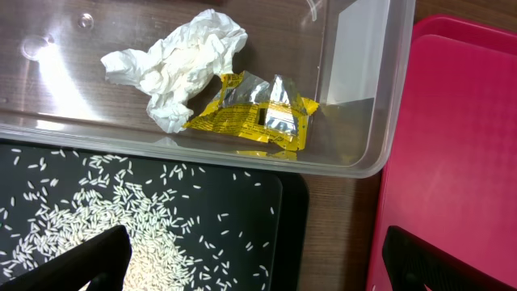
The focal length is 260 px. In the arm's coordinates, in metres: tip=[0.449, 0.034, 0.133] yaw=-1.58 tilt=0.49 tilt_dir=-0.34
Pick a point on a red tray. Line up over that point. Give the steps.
Red tray: pixel (447, 198)
Going straight down, the gripper lands at: (230, 185)
Gap right in the picture ≈ 0.232 m
Gap up in the picture ≈ -0.018 m
Picture right, in the arm's axes = (cos(yaw), sin(yaw)) = (cos(-1.58), sin(-1.58)) = (-0.009, -1.000)
Picture up, in the arm's axes = (-sin(yaw), cos(yaw)) = (1.000, -0.009)
Move = gap right × picture right + gap up × picture up = 0.232 × (-0.009, -1.000) + (-0.018) × (1.000, -0.009) = (-0.020, -0.232) m
New position = tip + move = (0.449, 0.034) + (-0.020, -0.232) = (0.429, -0.198) m
Length of the move = √((-0.020)² + (-0.232)²) = 0.233 m
Lined up already (within 0.02 m)? 0.233 ≥ 0.02, so no
